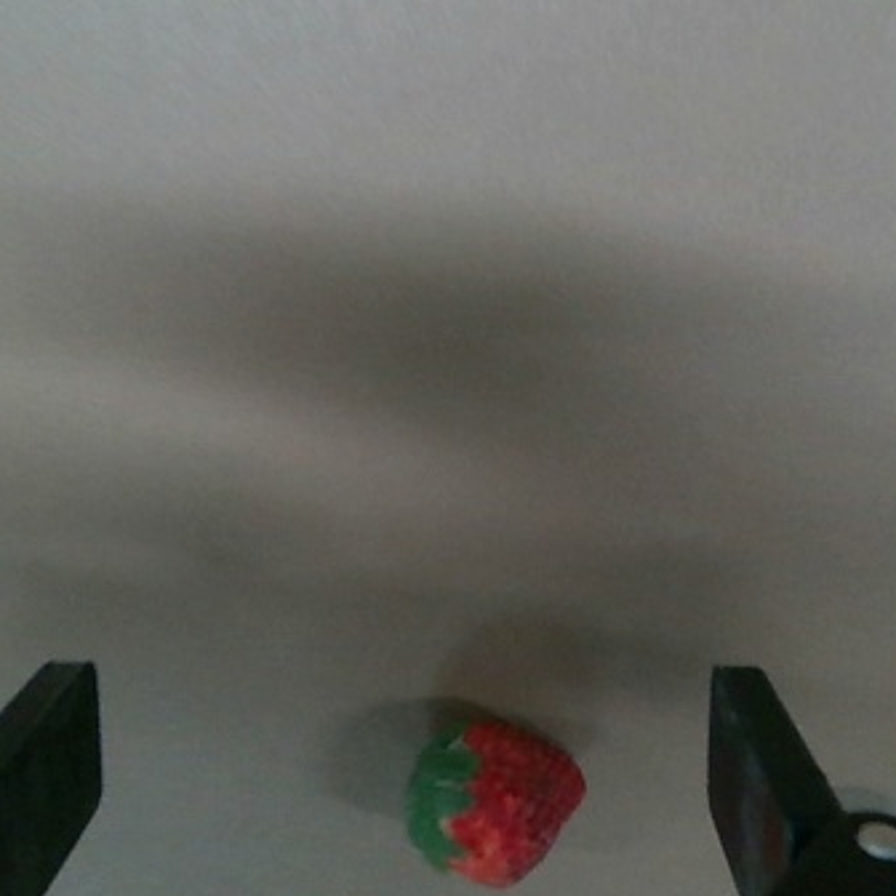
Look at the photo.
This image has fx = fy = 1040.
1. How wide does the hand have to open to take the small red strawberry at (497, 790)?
33 millimetres
